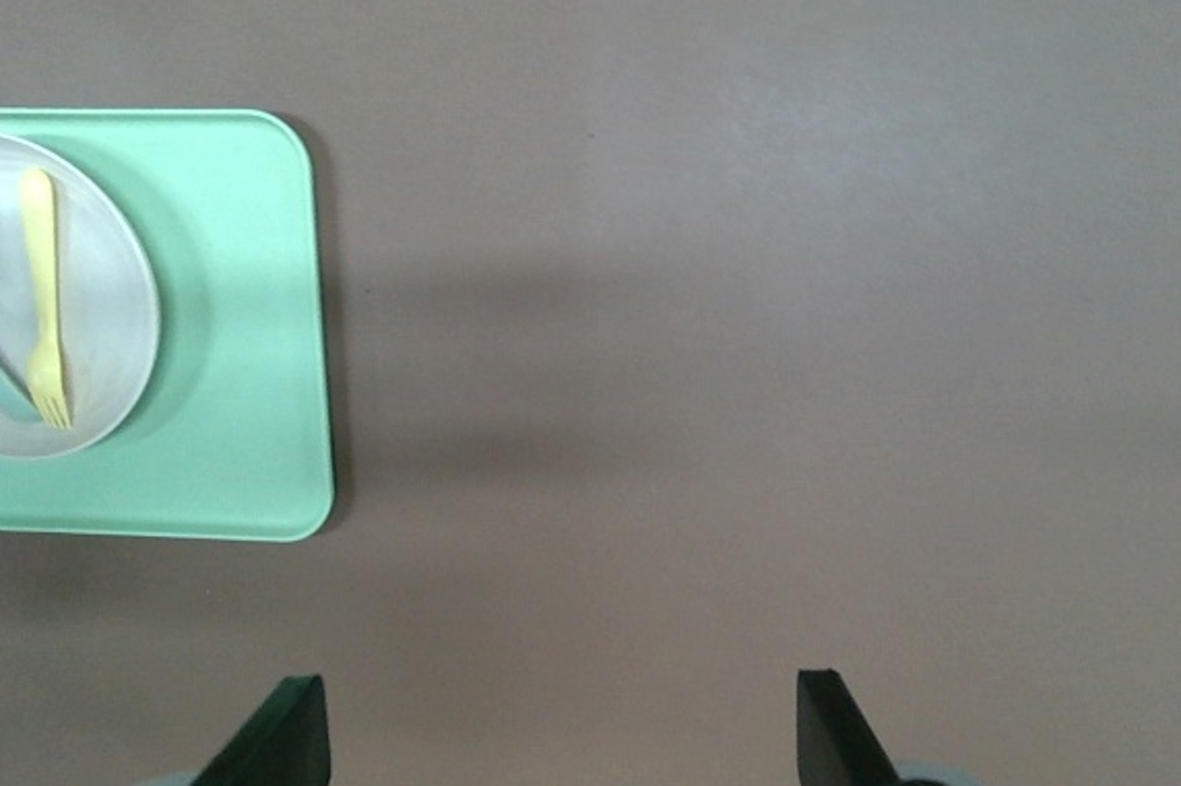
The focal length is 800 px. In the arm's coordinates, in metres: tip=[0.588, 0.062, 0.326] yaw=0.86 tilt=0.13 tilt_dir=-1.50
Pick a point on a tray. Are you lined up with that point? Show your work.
Tray: pixel (219, 454)
Going straight down, the gripper lands at: (644, 379)
Error right in the image ≈ -0.273 m
Error up in the image ≈ -0.050 m
Image right, in the arm's axes = (cos(yaw), sin(yaw)) = (cos(0.86), sin(0.86)) = (0.652, 0.758)
Image up, in the arm's axes = (-sin(yaw), cos(yaw)) = (-0.758, 0.652)
Move = error right × image right + error up × image up = -0.273 × (0.652, 0.758) + (-0.050) × (-0.758, 0.652) = (-0.140, -0.240) m
New position = tip + move = (0.588, 0.062) + (-0.140, -0.240) = (0.448, -0.178) m
Length of the move = √((-0.140)² + (-0.240)²) = 0.278 m
Lined up (within 0.02 m)? 0.278 ≥ 0.02, so no
